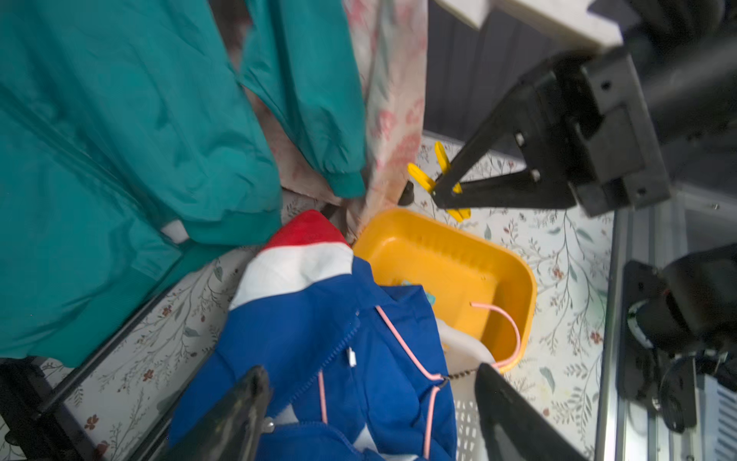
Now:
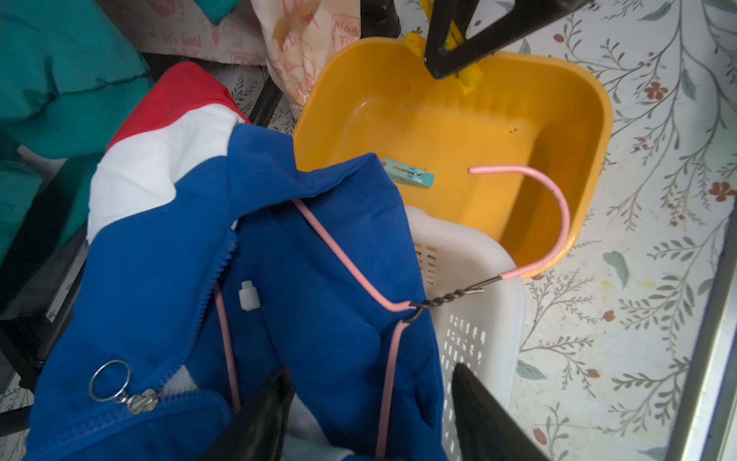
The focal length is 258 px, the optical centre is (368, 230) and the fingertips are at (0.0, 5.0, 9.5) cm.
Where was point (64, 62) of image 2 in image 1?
[251, 198]
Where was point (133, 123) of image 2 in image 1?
[282, 239]
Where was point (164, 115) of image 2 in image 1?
[304, 239]
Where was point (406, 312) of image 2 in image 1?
[437, 381]
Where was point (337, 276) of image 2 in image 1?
[396, 354]
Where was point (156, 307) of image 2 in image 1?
[281, 358]
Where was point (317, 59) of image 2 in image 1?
[372, 212]
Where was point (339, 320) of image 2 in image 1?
[398, 381]
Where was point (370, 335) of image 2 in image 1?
[413, 395]
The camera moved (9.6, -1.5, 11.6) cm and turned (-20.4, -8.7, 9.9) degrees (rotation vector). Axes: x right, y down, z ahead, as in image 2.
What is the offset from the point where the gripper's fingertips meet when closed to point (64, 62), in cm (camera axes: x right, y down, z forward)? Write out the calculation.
Match in image 1: (251, 198)
Lens distortion: small
With the camera's turn undone = (251, 198) rotated by (20.4, 8.7, -9.9) degrees = (275, 121)
Parallax in x = 275 - 64 = 211 px
Pixels from centre = 275 - 368 = -93 px
Depth = (focal length * move right - pixels from centre * move ahead) / parallax = (258 * 9.6 - (-93) * 11.6) / 211 = (2476.8 - (-1078.8)) / 211 = 3555.6 / 211 = 16.9 cm
Right of the camera: about -20.0 cm
Down from the camera: about -10.3 cm
From the fingertips = (right, down, depth) - fingertips = (-20.0, -10.3, 16.9) - (0.0, 5.0, 9.5) = (-20.0, -15.3, 7.4) cm
Between the fingers? no
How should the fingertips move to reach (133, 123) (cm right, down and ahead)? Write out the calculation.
Match in image 1: (282, 239)
Lens distortion: small
With the camera's turn undone = (282, 239) rotated by (20.4, 8.7, -9.9) degrees = (316, 158)
Parallax in x = 316 - 133 = 183 px
Pixels from centre = 316 - 368 = -52 px
Depth = (focal length * move right - pixels from centre * move ahead) / parallax = (258 * 9.6 - (-52) * 11.6) / 183 = (2476.8 - (-603.2)) / 183 = 3080 / 183 = 16.8 cm
Right of the camera: about -15.3 cm
Down from the camera: about -6.5 cm
From the fingertips = (right, down, depth) - fingertips = (-15.3, -6.5, 16.8) - (0.0, 5.0, 9.5) = (-15.3, -11.5, 7.3) cm
Between the fingers? no
